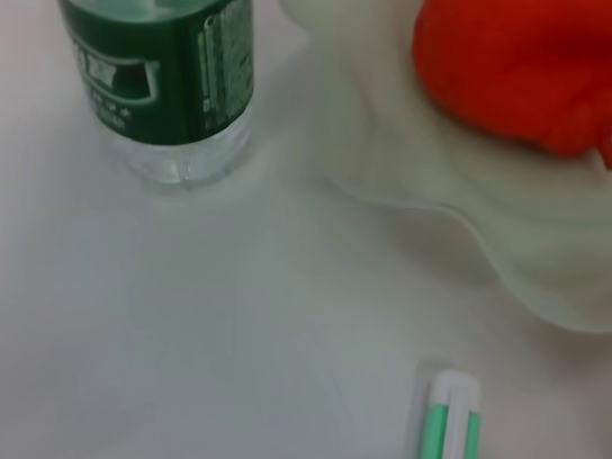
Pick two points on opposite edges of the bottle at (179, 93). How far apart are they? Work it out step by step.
Real size ≈ 5.5 cm
Endpoints: (87, 93), (252, 93)
Size in pixels = 252 - 87 = 165 px
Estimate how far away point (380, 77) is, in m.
0.272
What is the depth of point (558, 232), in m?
0.246
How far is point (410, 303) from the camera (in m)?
0.234
